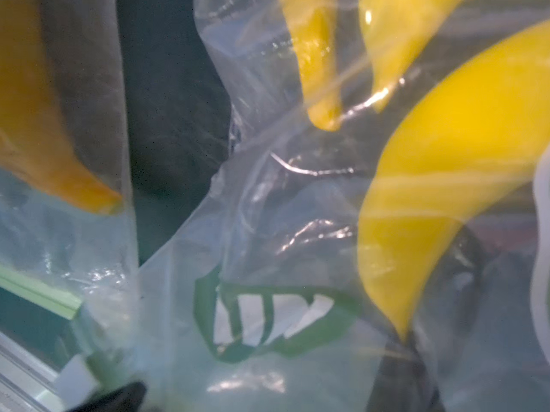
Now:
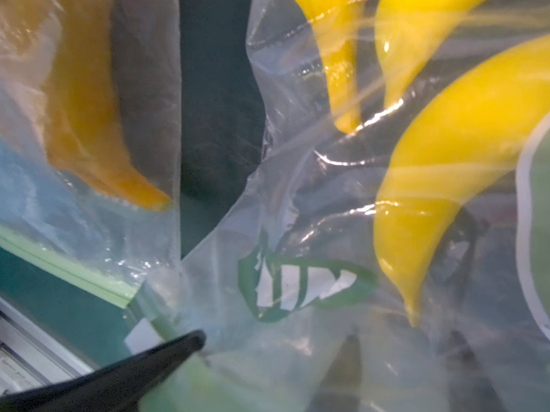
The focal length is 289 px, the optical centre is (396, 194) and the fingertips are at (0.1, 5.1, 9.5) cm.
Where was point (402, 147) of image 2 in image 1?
[392, 149]
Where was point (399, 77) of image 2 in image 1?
[387, 58]
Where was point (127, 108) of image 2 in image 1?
[65, 92]
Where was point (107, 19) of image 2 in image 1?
out of view
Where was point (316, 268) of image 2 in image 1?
[283, 295]
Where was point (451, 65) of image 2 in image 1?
[457, 44]
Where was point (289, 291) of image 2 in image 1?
[252, 324]
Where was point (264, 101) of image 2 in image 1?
[225, 87]
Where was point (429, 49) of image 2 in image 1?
[427, 21]
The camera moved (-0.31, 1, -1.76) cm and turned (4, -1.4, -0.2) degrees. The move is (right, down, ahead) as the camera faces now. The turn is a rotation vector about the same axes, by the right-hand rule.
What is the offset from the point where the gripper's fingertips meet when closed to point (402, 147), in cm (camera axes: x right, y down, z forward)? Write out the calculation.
In image 1: (392, 149)
Lens distortion: small
With the camera's turn undone = (392, 149) rotated by (-4, 1.4, 0.2) degrees = (399, 169)
Disparity in y = 169 - 147 = 22 px
Pixels from centre = 169 - 194 = -25 px
Depth = (focal length × move down - pixels from centre × move ahead) / disparity = (289 × 1 - (-25) × (-1.76)) / 22 = (289 - 44) / 22 = 245 / 22 = 11.1 cm
Right of the camera = (x - centre x) × depth / focal length = (402 - 396) × 11.1 / 289 = 0.2 cm
Down from the camera = (y - centre y) × depth / focal length = (147 - 194) × 11.1 / 289 = -1.8 cm
From the fingertips = (right, down, depth) - fingertips = (0.2, -1.8, 11.1) - (0.1, 5.1, 9.5) = (0.1, -6.9, 1.6) cm
Between the fingers? no
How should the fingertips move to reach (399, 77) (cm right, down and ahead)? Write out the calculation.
In image 1: (387, 58)
Lens distortion: small, but non-square pixels can throw off triangulation
Depth by eye ≈ 10.6 cm
Right of the camera ≈ 0.1 cm
Down from the camera ≈ -4.0 cm
From the fingertips = (right, down, depth) - fingertips = (0.1, -4.0, 10.6) - (0.1, 5.1, 9.5) = (0.0, -9.1, 1.1) cm
Between the fingers? no
